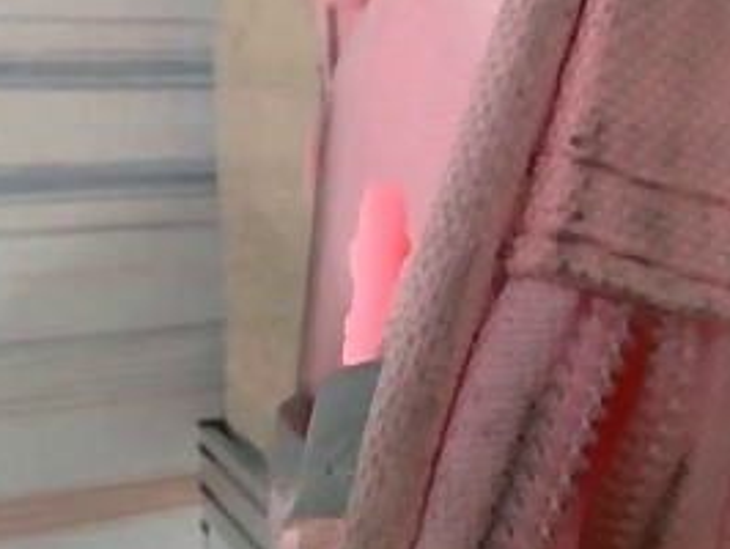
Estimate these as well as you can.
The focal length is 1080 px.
depth to the surface at [624, 100] = 70mm.
the surface at [168, 116] camera depth = 732mm.
distance between the surface at [646, 448] and the surface at [522, 113] = 25mm.
camera range gap the surface at [34, 328] over the surface at [646, 448] = 645mm.
the surface at [522, 113] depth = 69mm.
